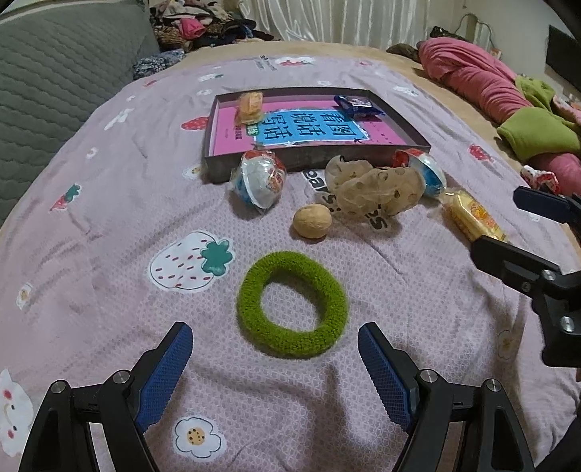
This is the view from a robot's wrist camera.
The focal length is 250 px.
Out of the spot at (237, 296) and the spot at (83, 195), the one further from the camera is the spot at (83, 195).
From the viewpoint of this photo, the spot at (397, 450) is 0.10 meters away.
The camera is separated from the spot at (443, 227) by 0.22 meters.
The z-distance from the camera to the spot at (453, 412) is 0.05 meters.
As for the spot at (427, 215) and the spot at (206, 169), the farther away is the spot at (206, 169).
